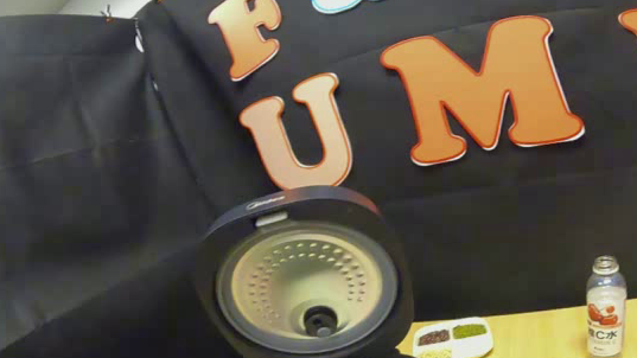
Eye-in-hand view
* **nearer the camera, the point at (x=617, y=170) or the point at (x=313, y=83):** point at (x=617, y=170)
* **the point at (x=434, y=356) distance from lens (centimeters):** 59
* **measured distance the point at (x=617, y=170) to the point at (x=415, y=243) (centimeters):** 48
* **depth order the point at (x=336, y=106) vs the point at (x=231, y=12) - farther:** point at (x=231, y=12)
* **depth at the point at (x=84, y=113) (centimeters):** 89
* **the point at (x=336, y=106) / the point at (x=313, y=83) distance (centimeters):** 9
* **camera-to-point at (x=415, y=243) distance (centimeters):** 82
